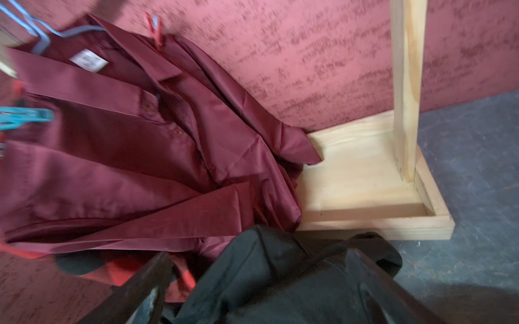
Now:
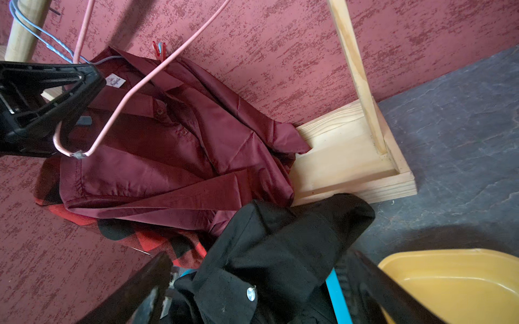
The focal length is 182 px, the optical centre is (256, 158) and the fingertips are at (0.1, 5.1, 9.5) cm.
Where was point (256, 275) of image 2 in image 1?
out of view
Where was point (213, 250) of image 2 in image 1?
[204, 282]
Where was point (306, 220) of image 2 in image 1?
[326, 274]
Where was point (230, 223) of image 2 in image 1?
[226, 251]
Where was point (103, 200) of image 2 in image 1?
[62, 227]
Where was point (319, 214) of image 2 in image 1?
[342, 267]
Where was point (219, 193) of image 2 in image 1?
[215, 215]
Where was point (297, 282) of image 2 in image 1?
out of view
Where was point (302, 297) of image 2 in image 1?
out of view
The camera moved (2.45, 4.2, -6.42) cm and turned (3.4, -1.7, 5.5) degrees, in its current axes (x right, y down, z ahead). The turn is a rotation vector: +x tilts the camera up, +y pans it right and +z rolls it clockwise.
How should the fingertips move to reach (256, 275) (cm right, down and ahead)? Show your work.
Same point in image 1: out of view, so can't triangulate
Depth by eye ≈ 23.2 cm
Right of the camera ≈ 0.1 cm
Down from the camera ≈ 13.9 cm
From the fingertips = (right, down, depth) - fingertips = (0.1, 13.9, 23.2) - (0.1, 5.1, 9.5) = (0.0, 8.8, 13.7) cm
If I closed now, would that point be between the fingertips? no
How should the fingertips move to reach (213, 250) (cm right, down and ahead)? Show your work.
Same point in image 1: (204, 282)
Lens distortion: small
Without the rotation = (204, 282) rotated by (-3.4, 1.7, -5.5) degrees = (221, 302)
Parallax in y = 302 - 250 = 52 px
Pixels from centre = 302 - 158 = 144 px
Depth = (focal length · move down - pixels from centre · move ahead) / parallax = (182 · 4.2 - 144 · (-6.42)) / 52 = (764.4 - (-924.48)) / 52 = 1688.88 / 52 = 32.5 cm
Right of the camera ≈ -7.6 cm
Down from the camera ≈ 15.4 cm
From the fingertips = (right, down, depth) - fingertips = (-7.6, 15.4, 32.5) - (0.1, 5.1, 9.5) = (-7.7, 10.3, 23.0) cm
If I closed now, would that point be between the fingertips? no
